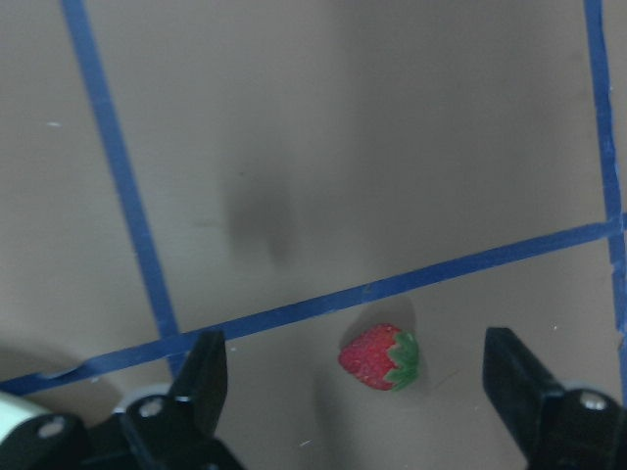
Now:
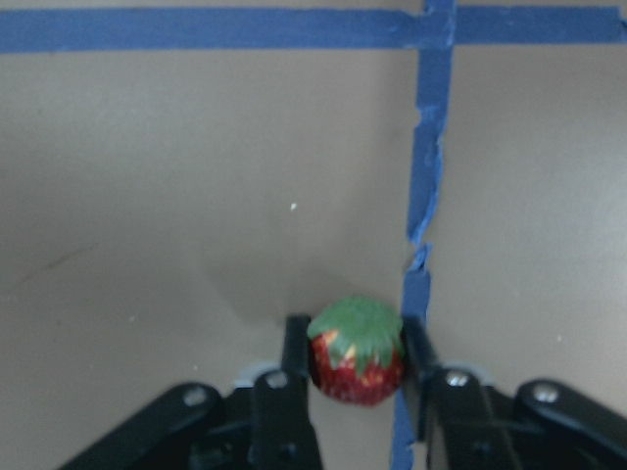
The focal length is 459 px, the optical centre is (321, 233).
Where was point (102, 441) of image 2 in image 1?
on the gripper
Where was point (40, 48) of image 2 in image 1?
[436, 281]
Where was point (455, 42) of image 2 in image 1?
[624, 229]
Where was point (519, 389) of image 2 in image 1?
on the gripper
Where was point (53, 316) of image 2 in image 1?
[438, 415]
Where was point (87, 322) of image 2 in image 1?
[455, 414]
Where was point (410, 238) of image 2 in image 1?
[619, 331]
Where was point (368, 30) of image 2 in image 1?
[582, 235]
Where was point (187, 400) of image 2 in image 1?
on the gripper
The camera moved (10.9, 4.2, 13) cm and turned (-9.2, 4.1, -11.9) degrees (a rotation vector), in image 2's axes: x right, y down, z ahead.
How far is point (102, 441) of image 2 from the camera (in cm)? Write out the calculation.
In image 1: it moves with the camera, so can't triangulate
Estimated depth ≈ 9.1 cm
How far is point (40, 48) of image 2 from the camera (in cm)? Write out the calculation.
In image 1: (436, 281)
Lens distortion: small
With the camera's turn undone = (436, 281) rotated by (9.2, -4.1, 11.9) degrees = (397, 226)
Shift in x = 397 - 40 = 357 px
Pixels from centre = 397 - 321 = 76 px
Depth = (focal length * move right - pixels from centre * move ahead) / shift = (459 * 10.9 - 76 * 13) / 357 = (5003.1 - 988) / 357 = 4015.1 / 357 = 11.2 cm
